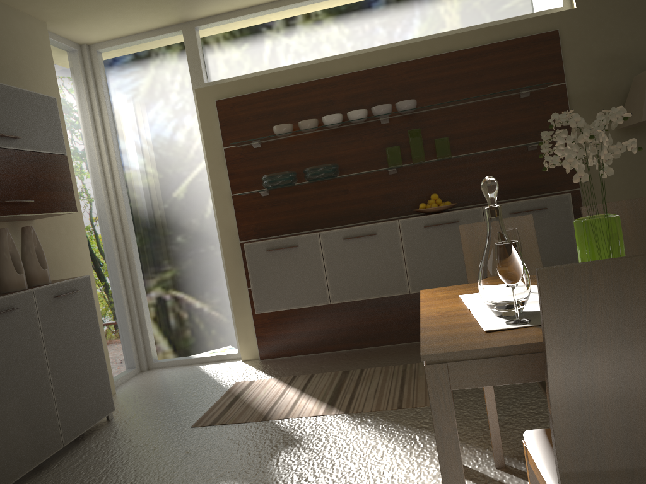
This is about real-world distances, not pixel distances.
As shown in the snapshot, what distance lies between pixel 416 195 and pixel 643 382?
3407mm

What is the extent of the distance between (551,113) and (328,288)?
218 cm

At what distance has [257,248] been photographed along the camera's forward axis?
4.41 meters

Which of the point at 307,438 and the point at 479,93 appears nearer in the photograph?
the point at 307,438

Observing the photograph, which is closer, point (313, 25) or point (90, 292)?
point (90, 292)

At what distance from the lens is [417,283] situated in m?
4.22

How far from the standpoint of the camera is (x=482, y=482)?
2283 mm

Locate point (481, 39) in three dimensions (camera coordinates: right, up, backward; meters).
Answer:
(1.23, 1.58, -4.36)

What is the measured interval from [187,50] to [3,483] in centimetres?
355

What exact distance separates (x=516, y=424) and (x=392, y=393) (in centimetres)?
89

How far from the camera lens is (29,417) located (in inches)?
123

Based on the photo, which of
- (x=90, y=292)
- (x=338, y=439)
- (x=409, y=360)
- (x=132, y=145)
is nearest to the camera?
(x=338, y=439)

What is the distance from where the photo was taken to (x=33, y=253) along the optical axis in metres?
3.54

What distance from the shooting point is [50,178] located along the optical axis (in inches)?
142

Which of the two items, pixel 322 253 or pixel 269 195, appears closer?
pixel 322 253

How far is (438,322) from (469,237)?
1091mm

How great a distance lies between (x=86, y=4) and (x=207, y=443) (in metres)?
3.27

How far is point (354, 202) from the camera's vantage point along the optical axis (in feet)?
15.1

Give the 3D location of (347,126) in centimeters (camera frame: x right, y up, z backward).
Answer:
(20, 93, -452)

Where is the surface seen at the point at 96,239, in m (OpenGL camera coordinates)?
(-1.95, 0.02, -4.80)

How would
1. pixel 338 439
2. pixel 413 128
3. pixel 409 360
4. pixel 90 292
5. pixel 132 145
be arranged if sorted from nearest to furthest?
pixel 338 439, pixel 90 292, pixel 409 360, pixel 413 128, pixel 132 145

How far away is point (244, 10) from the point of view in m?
4.75

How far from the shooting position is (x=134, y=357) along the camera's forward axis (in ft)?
16.7
